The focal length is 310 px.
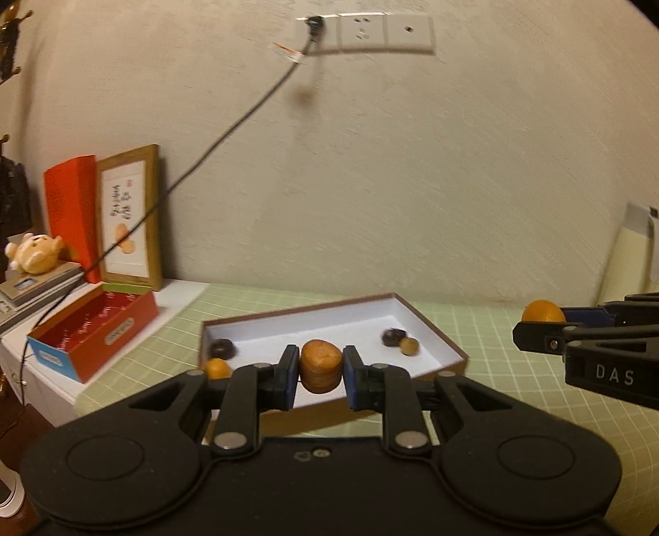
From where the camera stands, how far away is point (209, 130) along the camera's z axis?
0.58m

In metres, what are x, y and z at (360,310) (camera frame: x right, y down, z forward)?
(0.064, 0.053, 0.528)

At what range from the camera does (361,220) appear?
23.23 inches

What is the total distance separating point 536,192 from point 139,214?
2.874ft

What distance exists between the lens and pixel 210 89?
546 mm

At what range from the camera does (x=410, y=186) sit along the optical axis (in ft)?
1.78

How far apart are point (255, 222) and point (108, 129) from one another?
1.833 feet

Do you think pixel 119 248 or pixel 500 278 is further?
pixel 119 248

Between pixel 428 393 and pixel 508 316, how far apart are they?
545 mm

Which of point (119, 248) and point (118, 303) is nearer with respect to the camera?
point (118, 303)

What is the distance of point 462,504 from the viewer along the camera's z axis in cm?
4.0

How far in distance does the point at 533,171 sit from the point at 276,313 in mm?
549

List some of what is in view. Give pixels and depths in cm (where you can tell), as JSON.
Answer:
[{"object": "desk", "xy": [502, 374], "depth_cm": 37.8}, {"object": "small fruit", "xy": [321, 365], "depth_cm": 13.4}, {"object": "long carton", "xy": [94, 337], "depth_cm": 38.0}, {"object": "open box", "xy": [433, 331], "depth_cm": 43.0}, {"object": "plush toy", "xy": [35, 258]}]

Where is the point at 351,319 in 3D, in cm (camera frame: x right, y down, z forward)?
(4.8, 6.8, 52.8)

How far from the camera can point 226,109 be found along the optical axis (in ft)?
1.83

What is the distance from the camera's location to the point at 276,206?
0.62m

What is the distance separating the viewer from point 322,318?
51.1cm

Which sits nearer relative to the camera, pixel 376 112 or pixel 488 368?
pixel 488 368
